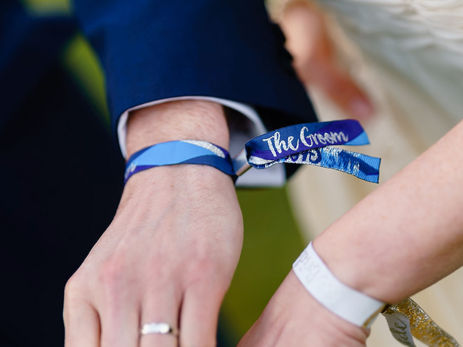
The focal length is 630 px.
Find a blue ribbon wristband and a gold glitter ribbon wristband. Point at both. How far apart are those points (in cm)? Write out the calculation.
Blue ribbon wristband: pixel (271, 152), depth ≈ 35.7 cm
Gold glitter ribbon wristband: pixel (397, 320), depth ≈ 34.8 cm
Offset across the image ≈ 11.7 cm
Depth offset = 35.7 − 34.8 = 0.9 cm
Distance = √(offset across the image² + depth offset²) = √(11.7² + 0.9²) = 11.7 cm
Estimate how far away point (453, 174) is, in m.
0.29
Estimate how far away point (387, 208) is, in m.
0.31
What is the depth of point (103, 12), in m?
0.41
